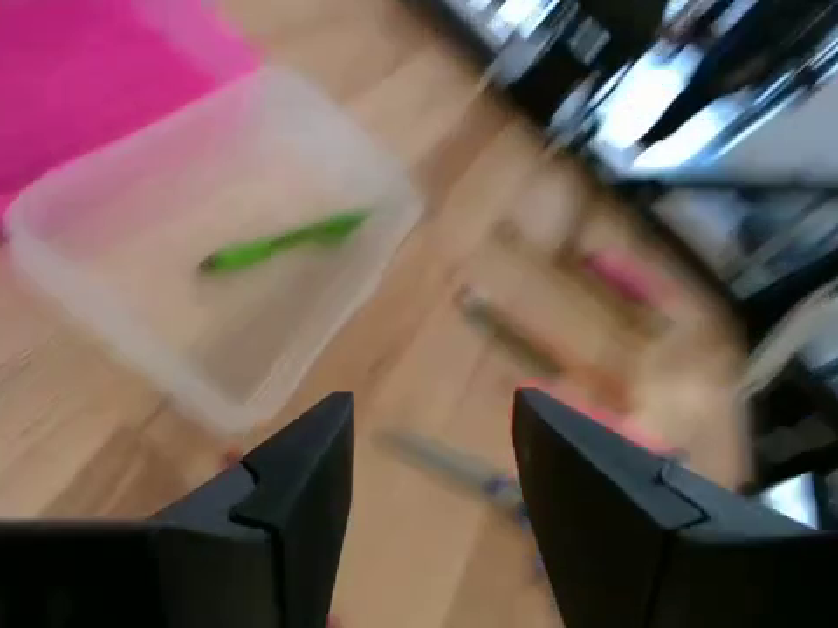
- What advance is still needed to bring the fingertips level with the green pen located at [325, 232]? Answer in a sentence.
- The along-axis distance from the fingertips to the green pen located at [325, 232] works out to 24.8 cm.
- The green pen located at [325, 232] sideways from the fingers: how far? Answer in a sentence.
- Lining my fingers up with the green pen located at [325, 232] takes a sideways move of 4.8 cm to the left.
